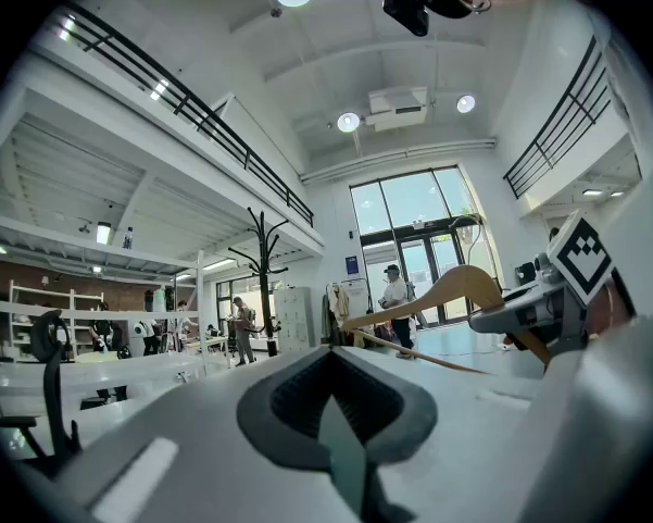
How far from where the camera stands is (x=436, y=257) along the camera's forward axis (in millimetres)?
3692

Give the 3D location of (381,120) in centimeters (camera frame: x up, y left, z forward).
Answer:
(333.0, -129.4, 305.1)

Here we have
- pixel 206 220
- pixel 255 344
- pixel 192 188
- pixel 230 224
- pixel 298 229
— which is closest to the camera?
pixel 192 188

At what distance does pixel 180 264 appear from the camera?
1.09 metres

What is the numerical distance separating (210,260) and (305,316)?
281.8 centimetres

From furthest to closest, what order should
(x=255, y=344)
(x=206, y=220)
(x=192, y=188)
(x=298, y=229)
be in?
(x=255, y=344) > (x=298, y=229) > (x=206, y=220) > (x=192, y=188)

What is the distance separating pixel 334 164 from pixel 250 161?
111.95 inches

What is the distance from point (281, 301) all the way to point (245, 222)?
2.16 m

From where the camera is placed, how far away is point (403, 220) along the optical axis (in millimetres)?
4020

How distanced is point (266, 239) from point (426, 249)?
4.06 meters

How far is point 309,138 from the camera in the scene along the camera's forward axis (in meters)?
3.99

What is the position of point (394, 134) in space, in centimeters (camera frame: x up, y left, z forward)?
(360.9, -192.6, 376.9)

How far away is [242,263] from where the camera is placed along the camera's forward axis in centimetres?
462.0

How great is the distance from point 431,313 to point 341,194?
13.049 feet

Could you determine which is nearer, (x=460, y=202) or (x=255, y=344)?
(x=460, y=202)

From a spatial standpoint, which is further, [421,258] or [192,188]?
[421,258]

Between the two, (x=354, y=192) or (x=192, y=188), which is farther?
(x=354, y=192)

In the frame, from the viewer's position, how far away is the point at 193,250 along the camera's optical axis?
128.16 inches

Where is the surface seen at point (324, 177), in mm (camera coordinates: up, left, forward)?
(2411, 64, 4423)

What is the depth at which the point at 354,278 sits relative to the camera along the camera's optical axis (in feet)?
13.13

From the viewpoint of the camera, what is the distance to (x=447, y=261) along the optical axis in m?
3.59

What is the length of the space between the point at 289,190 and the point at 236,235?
1.51 meters

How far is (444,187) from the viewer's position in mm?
3810
